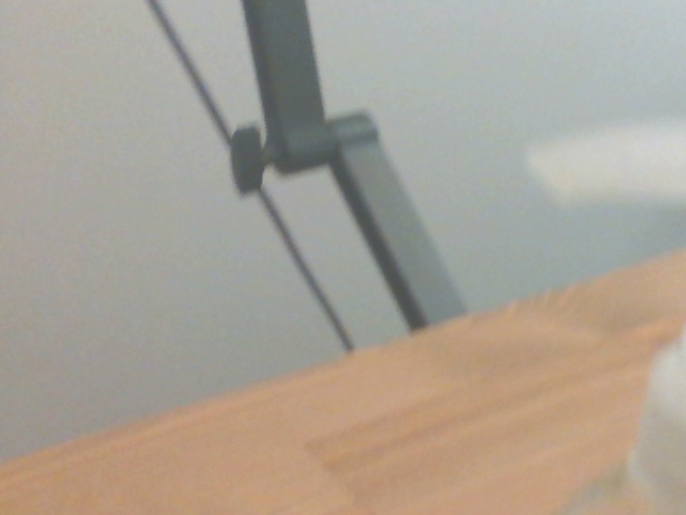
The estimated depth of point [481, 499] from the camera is 0.32 m.
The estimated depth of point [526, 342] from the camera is 0.39 m.
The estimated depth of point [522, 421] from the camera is 0.35 m.
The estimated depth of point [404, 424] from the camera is 0.35 m.
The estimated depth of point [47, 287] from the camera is 0.59 m.
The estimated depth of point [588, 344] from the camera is 0.39 m.
